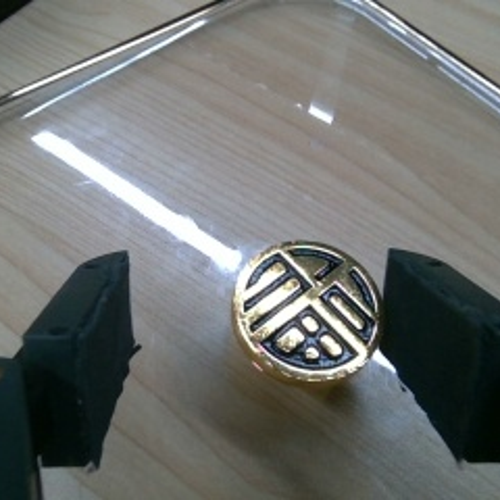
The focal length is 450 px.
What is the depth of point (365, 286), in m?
0.088
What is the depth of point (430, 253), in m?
0.138
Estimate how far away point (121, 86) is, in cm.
17.1
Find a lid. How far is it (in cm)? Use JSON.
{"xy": [90, 134], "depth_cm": 15.8}
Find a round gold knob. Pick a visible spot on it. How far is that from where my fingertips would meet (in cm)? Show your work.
Where the fingertips would meet: pixel (253, 284), depth ≈ 11.2 cm
Round gold knob: pixel (307, 313), depth ≈ 10.1 cm
Ahead = object depth − fingertip depth = 10.1 − 11.2 = -1.1 cm
Right of the fingertips ≈ 1.1 cm
Down from the fingertips ≈ 0.6 cm
Total distance = √(ahead² + right² + down²) = √((-1.1)² + 1.1² + 0.6²) = 1.7 cm
